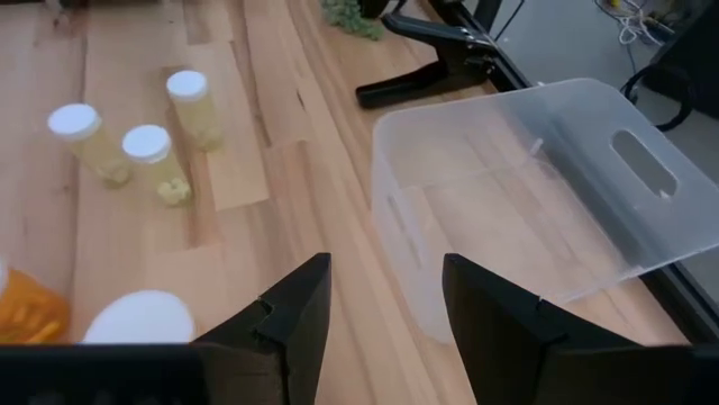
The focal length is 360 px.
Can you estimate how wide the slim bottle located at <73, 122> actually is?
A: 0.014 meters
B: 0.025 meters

B: 0.025 meters

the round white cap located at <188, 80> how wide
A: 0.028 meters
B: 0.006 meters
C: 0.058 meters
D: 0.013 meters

A: 0.028 meters

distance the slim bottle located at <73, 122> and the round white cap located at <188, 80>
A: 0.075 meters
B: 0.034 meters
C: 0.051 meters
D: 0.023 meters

A: 0.075 meters

